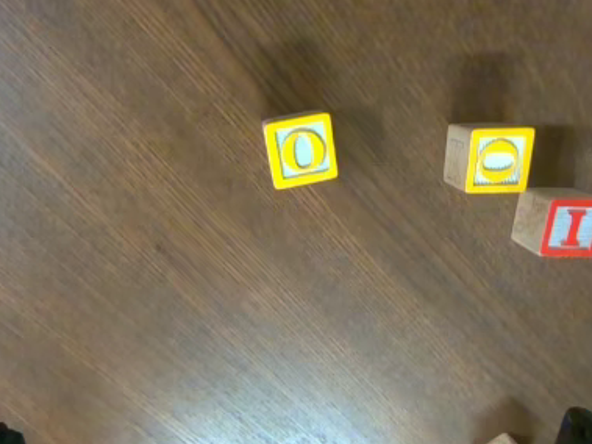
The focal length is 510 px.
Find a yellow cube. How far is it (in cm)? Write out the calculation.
Pixel: (489, 150)
Opposite edges: (445, 159), (530, 159)
Apparent size = 530 - 445 = 85 px
Real size ≈ 3.9 cm
Depth = focal length · real size / apparent size = 510 · 3.9 / 85 = 23.4 cm
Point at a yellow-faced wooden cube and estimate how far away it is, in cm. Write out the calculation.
Pixel: (299, 135)
Opposite edges: (295, 116), (307, 184)
Apparent size = √((307 - 295)² + (184 - 116)²) = 69 px
Real size ≈ 3.1 cm
Depth = focal length · real size / apparent size = 510 · 3.1 / 69 = 22.9 cm
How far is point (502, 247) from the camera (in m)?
0.286
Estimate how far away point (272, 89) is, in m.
0.252
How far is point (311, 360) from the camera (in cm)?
30.7
